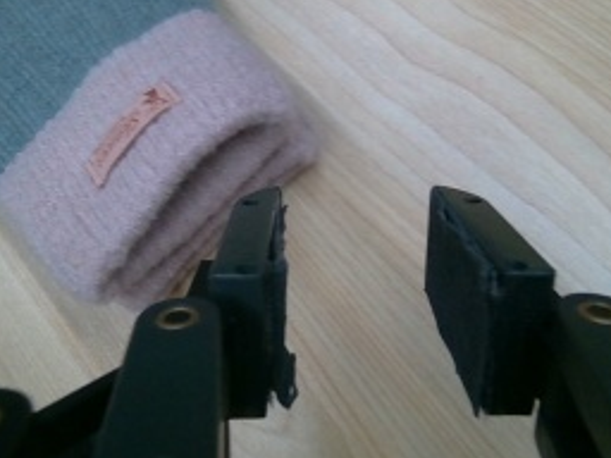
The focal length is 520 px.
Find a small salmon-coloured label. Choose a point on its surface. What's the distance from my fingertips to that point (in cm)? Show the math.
Where the fingertips would meet: pixel (352, 223), depth ≈ 11.2 cm
Small salmon-coloured label: pixel (158, 98), depth ≈ 13.5 cm
Ahead = object depth − fingertip depth = 13.5 − 11.2 = 2.3 cm
Right of the fingertips ≈ -4.9 cm
Down from the fingertips ≈ -3.1 cm
Straight-line distance = √(ahead² + right² + down²) = √(2.3² + (-4.9)² + (-3.1)²) = 6.2 cm
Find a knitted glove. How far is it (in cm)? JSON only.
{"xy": [103, 103], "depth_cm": 14.1}
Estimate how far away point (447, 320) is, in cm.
9.2
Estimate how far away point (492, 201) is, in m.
0.16
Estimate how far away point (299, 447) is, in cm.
14.6
